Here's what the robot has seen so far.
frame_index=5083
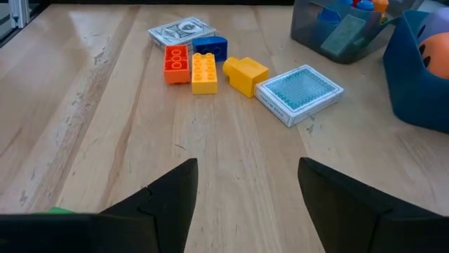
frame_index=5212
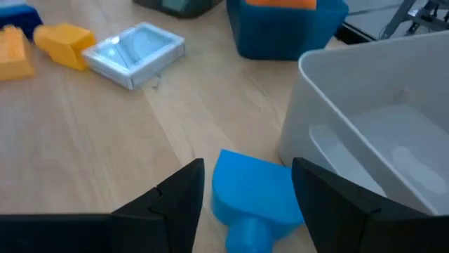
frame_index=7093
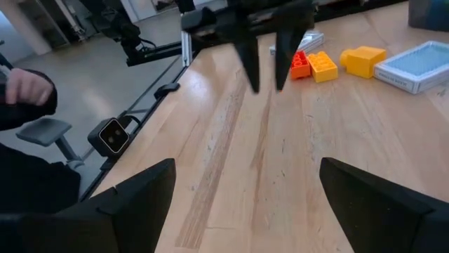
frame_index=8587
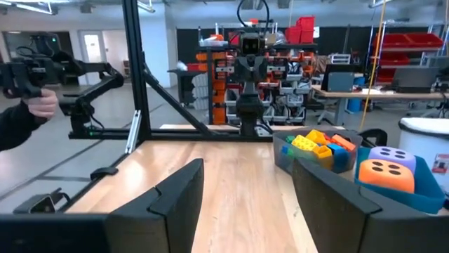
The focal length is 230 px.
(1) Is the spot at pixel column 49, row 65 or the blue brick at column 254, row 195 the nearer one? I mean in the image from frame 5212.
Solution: blue brick at column 254, row 195
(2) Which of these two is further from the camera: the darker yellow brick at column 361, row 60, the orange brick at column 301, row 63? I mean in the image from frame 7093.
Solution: orange brick
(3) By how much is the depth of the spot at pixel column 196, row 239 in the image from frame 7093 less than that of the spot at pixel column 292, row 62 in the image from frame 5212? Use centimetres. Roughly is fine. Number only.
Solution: 8
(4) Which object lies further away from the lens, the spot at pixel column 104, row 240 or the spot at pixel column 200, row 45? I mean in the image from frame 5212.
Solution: spot at pixel column 200, row 45
